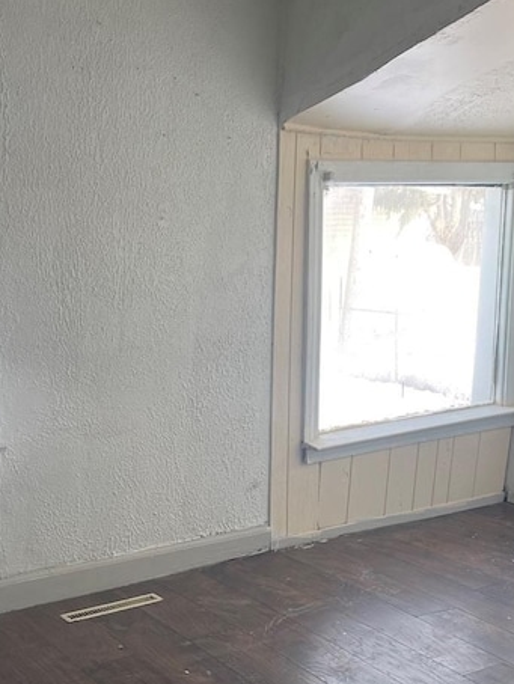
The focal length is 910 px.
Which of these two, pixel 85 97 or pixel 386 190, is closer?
pixel 85 97

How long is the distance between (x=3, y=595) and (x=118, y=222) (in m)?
1.35

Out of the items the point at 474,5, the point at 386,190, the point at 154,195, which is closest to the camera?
the point at 474,5

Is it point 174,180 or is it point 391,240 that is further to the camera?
point 391,240

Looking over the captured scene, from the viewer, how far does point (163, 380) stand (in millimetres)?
3350

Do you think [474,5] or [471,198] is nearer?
[474,5]

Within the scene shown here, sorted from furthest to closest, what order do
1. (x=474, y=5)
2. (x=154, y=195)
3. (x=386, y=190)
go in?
(x=386, y=190), (x=154, y=195), (x=474, y=5)

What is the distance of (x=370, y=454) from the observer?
3943 millimetres

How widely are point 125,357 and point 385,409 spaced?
1.37m

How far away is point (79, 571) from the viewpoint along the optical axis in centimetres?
319

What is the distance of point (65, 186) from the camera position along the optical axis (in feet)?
10.1

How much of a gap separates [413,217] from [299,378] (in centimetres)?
92

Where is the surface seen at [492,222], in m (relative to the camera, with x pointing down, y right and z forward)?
(-0.55, 1.08, 4.34)

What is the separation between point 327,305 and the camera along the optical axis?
3810mm

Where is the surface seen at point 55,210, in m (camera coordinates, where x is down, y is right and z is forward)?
(-0.43, -0.67, 3.04)

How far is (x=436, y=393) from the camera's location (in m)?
4.30

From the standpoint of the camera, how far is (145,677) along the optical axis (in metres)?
2.56

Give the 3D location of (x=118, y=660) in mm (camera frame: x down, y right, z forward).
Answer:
(966, -420, 2668)

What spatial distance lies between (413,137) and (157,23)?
124cm

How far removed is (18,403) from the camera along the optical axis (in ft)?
9.90

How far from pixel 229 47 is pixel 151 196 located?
24.6 inches

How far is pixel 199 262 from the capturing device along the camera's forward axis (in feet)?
11.1

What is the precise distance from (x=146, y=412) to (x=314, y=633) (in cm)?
100
